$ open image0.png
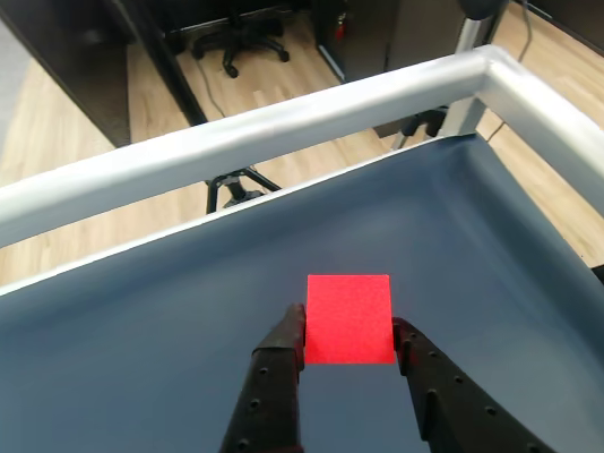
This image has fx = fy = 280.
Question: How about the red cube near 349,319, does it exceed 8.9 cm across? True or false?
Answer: False.

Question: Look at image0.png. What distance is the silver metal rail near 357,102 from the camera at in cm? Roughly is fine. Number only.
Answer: 22

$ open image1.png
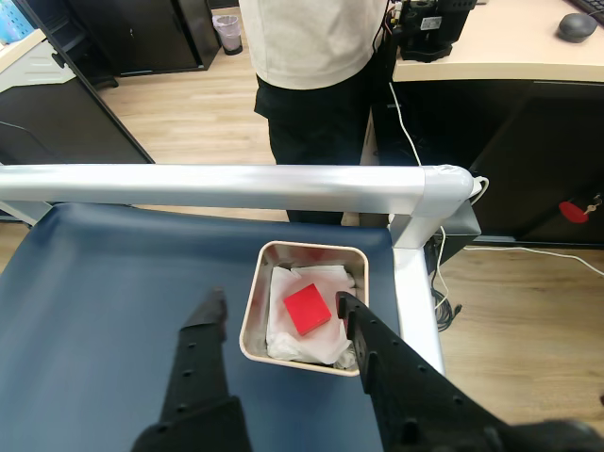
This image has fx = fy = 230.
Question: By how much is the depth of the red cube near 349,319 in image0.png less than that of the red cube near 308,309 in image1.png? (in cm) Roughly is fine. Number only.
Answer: 5

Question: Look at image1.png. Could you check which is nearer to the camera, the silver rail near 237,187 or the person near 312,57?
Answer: silver rail

